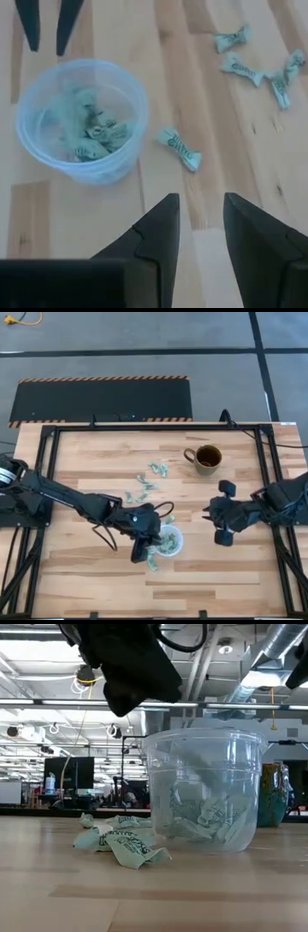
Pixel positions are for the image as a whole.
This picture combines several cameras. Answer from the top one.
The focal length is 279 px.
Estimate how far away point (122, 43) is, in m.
0.372
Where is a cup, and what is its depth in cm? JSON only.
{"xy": [93, 128], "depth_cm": 26.4}
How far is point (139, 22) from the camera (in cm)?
38.9
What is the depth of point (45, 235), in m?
0.268
